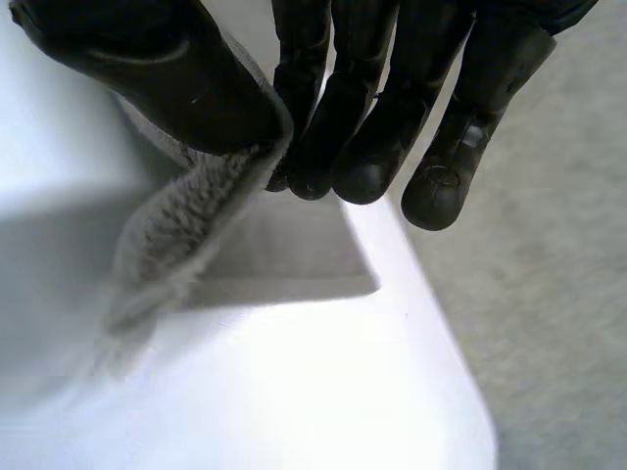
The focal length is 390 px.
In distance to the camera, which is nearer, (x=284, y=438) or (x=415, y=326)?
(x=284, y=438)

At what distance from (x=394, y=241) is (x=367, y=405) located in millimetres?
287

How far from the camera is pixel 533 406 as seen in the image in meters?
0.593

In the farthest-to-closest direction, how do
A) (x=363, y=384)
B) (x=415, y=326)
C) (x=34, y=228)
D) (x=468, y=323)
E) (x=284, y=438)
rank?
(x=468, y=323) > (x=415, y=326) > (x=363, y=384) > (x=284, y=438) > (x=34, y=228)

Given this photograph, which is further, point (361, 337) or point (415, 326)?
point (415, 326)

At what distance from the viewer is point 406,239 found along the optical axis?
2.062 feet

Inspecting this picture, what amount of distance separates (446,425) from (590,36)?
519 mm

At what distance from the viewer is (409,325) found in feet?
1.652

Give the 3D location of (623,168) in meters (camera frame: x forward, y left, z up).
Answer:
(0.491, -0.403, 0.081)

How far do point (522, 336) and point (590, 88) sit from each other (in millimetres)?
357

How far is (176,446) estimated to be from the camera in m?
0.195

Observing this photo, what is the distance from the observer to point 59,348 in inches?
6.70

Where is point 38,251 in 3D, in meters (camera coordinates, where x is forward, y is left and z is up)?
(0.178, 0.127, -0.009)

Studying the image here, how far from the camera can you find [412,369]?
45.6cm

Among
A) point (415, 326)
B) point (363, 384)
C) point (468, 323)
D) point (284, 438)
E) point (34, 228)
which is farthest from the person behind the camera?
point (468, 323)

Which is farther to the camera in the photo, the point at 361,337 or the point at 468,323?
the point at 468,323

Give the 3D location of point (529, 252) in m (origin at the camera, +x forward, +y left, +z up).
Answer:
(0.558, -0.319, -0.030)

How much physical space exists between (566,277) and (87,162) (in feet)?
1.957

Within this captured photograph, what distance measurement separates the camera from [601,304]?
0.528 m

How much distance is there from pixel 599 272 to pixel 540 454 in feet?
1.006

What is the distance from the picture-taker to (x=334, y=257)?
1.353 feet

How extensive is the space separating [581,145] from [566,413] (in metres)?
0.394

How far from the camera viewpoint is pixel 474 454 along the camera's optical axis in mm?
507
